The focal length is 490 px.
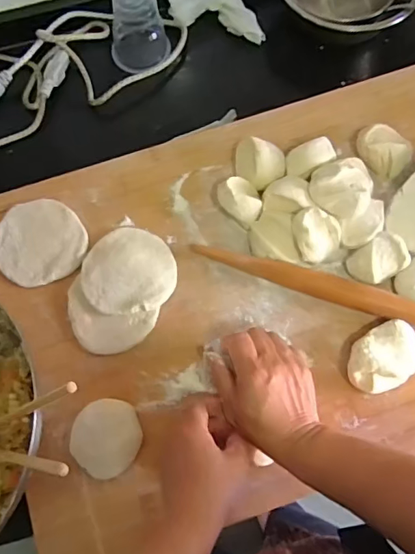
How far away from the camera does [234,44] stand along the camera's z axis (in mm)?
690

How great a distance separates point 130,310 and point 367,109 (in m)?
0.361

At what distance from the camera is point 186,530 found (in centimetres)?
33.6

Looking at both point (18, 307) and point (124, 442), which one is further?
point (18, 307)

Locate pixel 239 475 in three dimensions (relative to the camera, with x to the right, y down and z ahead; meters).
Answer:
(0.025, 0.157, 0.389)

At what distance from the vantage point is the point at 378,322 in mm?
498

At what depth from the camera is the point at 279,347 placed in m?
0.453

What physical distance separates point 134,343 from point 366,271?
244mm

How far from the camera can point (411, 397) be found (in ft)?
1.567

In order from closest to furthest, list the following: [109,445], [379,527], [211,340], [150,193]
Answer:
[379,527] → [109,445] → [211,340] → [150,193]

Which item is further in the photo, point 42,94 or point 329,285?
point 42,94

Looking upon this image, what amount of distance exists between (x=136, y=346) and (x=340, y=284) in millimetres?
212

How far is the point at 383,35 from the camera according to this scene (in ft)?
2.133

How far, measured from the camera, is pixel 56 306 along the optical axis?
500 millimetres

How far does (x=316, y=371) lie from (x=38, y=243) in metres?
0.317

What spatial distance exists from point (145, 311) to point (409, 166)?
33.1 centimetres

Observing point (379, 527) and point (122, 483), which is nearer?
point (379, 527)

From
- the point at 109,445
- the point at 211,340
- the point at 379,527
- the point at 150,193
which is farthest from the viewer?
the point at 150,193

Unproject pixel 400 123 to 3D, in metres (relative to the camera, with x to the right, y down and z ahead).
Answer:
(0.224, -0.178, 0.585)

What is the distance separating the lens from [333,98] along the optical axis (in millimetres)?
589

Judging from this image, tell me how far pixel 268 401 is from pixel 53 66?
47.5cm

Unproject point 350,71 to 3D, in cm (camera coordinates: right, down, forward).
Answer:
(19.2, -27.7, 67.7)

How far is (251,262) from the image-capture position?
1.665ft
